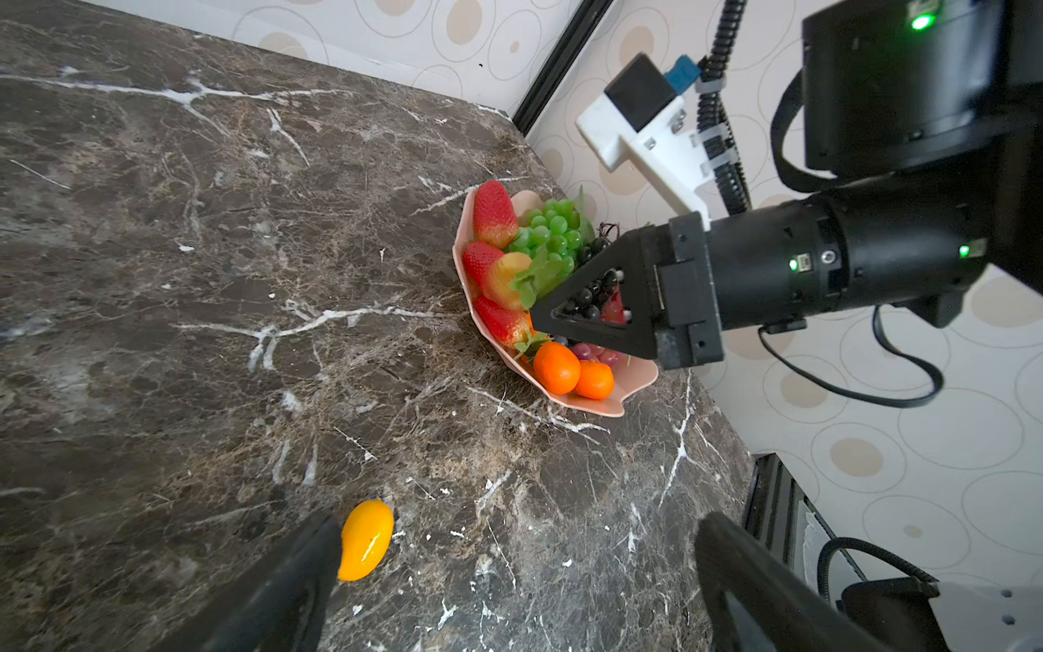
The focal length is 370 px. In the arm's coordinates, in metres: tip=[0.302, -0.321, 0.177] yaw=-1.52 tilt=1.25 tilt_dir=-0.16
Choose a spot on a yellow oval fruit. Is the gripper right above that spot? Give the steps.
Yellow oval fruit: pixel (366, 540)
Going straight down, the gripper lands at: (343, 608)
Gap right in the image ≈ -0.001 m
Gap up in the image ≈ 0.027 m
Image right, in the arm's axes = (cos(yaw), sin(yaw)) = (cos(-1.52), sin(-1.52)) = (0.051, -0.999)
Image up, in the arm's axes = (-sin(yaw), cos(yaw)) = (0.999, 0.051)
Move = gap right * image right + gap up * image up = -0.001 * (0.051, -0.999) + 0.027 * (0.999, 0.051) = (0.027, 0.002) m
Target = tip + move = (0.302, -0.321) + (0.027, 0.002) = (0.329, -0.319) m
Length of the move = sqrt(0.027^2 + 0.002^2) = 0.027 m
Lined up (within 0.02 m)? 0.027 >= 0.02, so no
